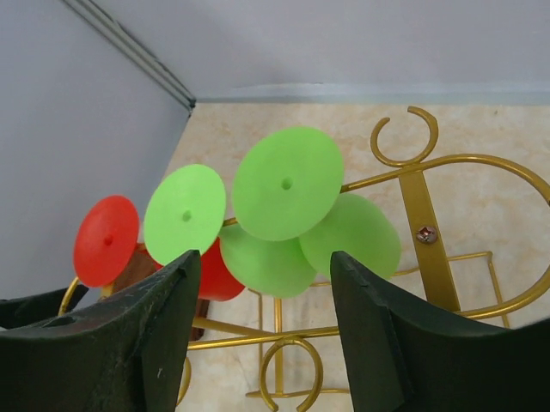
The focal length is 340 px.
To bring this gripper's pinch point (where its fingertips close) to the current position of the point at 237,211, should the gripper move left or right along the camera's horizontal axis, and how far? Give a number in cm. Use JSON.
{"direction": "left", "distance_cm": 2.0}

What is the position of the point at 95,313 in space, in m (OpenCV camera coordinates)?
(-0.042, 0.024, 0.078)

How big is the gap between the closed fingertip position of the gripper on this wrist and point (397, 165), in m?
0.087

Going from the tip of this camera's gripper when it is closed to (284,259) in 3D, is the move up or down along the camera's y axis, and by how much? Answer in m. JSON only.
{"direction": "down", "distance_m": 0.026}

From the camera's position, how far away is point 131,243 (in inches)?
9.88

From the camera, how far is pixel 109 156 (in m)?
0.760

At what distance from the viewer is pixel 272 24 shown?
56.5 centimetres

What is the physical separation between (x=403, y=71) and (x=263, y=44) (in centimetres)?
25.6

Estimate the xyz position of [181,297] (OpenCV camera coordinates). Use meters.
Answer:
(-0.031, 0.030, 0.113)

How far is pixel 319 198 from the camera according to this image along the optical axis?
0.628ft

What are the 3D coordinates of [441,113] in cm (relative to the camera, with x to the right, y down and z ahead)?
(26.4, -15.1, 53.0)

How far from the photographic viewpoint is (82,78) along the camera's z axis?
27.03 inches

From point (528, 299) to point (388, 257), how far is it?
0.166m

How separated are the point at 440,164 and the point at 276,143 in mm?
99

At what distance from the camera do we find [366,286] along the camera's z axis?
0.098 metres

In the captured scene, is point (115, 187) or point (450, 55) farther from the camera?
point (115, 187)

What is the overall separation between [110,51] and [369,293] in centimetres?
82.2

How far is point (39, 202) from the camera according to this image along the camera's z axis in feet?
2.160

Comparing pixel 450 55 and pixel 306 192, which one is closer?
pixel 306 192

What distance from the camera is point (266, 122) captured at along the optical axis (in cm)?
71.0

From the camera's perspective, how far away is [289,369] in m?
0.498

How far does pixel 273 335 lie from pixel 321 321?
34.7 centimetres

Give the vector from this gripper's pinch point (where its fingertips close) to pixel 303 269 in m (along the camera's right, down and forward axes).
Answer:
(0.032, 0.038, 0.177)

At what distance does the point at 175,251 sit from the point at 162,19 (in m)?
0.596

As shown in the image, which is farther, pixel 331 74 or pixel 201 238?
pixel 331 74

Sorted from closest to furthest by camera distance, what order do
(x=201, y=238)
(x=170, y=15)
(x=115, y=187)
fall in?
(x=201, y=238), (x=170, y=15), (x=115, y=187)

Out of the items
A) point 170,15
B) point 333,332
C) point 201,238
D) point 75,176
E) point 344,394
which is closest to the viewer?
point 333,332
